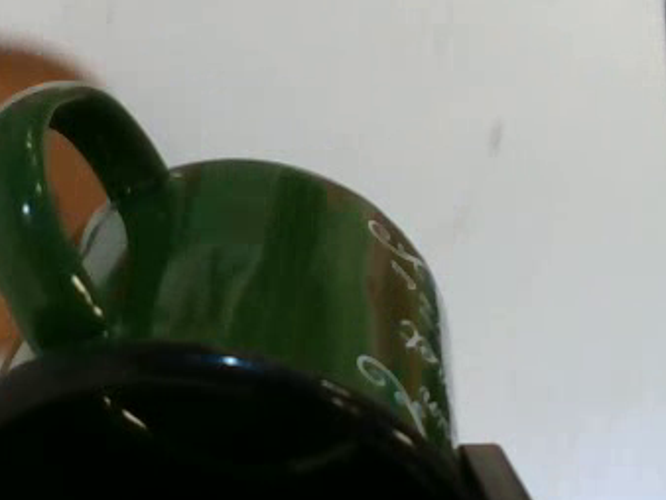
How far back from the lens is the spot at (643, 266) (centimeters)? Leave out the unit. 47.8
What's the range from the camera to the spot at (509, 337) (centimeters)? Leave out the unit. 47.3
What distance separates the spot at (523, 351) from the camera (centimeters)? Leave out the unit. 47.0
